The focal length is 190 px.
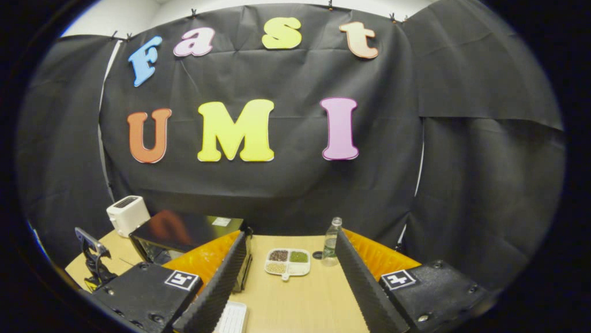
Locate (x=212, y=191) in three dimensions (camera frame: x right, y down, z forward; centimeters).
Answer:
(-37.0, 13.1, 75.9)

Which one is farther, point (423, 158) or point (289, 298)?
point (423, 158)

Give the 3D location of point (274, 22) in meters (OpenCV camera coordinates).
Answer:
(-0.091, -0.789, 0.621)

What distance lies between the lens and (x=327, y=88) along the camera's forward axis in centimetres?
70.5

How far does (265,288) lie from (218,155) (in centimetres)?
61.7

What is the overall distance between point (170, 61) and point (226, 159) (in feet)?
2.175

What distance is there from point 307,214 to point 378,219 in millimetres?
360

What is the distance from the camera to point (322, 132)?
733mm

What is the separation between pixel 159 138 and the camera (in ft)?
2.209

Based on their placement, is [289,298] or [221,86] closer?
[289,298]

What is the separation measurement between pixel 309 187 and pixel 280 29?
852 millimetres

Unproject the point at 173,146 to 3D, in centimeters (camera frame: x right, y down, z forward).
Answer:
(-55.8, -9.8, 70.4)

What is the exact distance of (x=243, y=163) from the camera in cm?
75.2

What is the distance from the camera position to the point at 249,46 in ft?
2.120

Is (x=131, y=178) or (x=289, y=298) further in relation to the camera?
(x=131, y=178)

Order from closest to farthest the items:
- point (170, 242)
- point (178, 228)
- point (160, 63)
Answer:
point (170, 242) < point (178, 228) < point (160, 63)

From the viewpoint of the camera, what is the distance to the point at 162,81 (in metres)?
0.624

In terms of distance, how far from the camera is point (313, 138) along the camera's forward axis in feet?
2.422

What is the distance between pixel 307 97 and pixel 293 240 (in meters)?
0.662

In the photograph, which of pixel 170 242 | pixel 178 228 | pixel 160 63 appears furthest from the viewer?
pixel 160 63

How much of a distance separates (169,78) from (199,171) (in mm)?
555

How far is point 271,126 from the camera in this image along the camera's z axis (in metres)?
0.731

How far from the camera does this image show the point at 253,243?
2.172 ft
